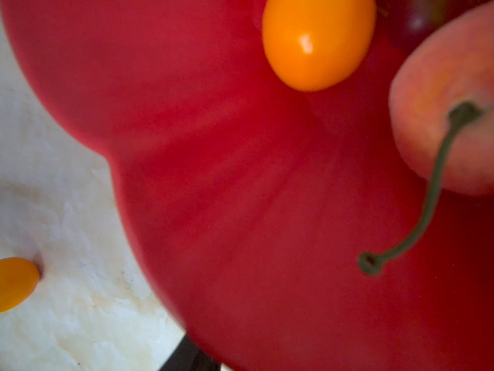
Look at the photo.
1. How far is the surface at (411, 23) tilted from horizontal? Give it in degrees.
~42 deg
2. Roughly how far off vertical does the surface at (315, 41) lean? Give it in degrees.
~75 deg
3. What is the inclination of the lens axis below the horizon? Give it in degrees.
~66 deg
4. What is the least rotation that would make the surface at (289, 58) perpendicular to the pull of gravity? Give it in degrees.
~43 deg
